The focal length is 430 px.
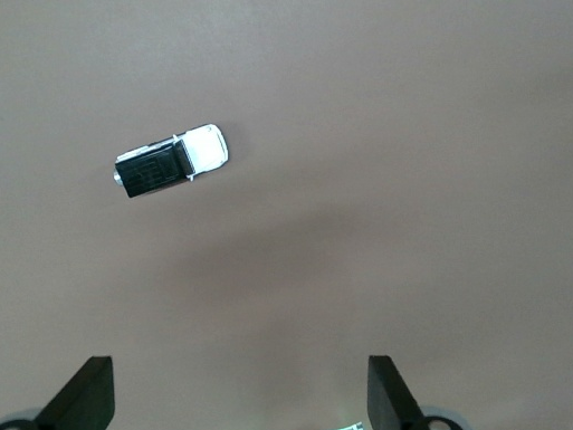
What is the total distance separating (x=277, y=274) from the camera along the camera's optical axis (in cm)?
57.7

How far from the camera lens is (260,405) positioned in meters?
0.640

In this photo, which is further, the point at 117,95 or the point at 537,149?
the point at 537,149

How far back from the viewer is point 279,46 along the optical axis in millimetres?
490

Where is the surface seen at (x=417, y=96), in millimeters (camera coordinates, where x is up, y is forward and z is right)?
(143, 523, 157)

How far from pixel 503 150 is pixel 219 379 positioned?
49.1 cm

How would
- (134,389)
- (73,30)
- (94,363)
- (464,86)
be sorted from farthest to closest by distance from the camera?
(134,389), (464,86), (73,30), (94,363)

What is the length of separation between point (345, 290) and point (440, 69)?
1.001 ft

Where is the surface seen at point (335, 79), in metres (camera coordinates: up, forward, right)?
(0.159, 0.508, 0.058)

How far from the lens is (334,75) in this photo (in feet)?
1.659

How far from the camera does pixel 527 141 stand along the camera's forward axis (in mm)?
555

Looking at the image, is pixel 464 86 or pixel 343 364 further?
pixel 343 364

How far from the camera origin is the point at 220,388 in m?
0.623

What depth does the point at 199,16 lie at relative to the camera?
1.544ft

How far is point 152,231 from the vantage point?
0.543m

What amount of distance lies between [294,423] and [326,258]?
27.0cm

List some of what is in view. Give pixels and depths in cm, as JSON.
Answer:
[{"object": "white jeep toy", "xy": [173, 163], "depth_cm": 47.8}]

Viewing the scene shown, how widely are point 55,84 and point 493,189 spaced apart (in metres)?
0.553
